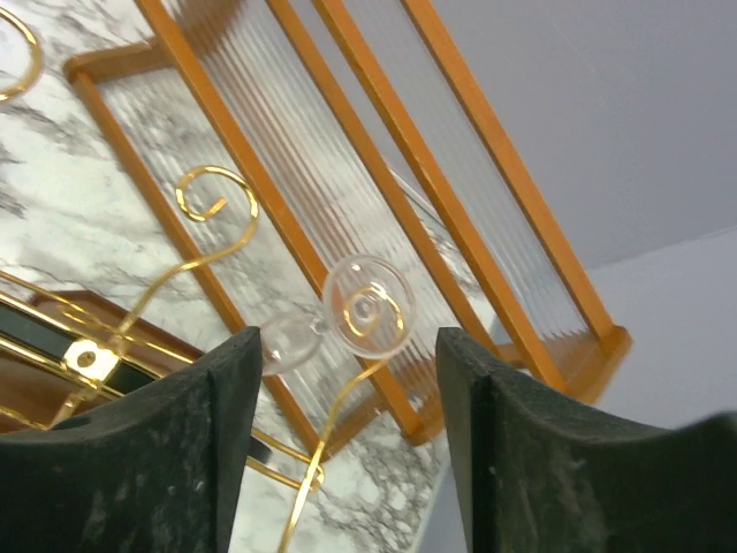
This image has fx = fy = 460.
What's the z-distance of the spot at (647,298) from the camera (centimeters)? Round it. I'd say 57 cm.
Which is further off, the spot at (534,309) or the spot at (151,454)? The spot at (534,309), it's more distant.
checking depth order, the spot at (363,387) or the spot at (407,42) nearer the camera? The spot at (407,42) is closest.
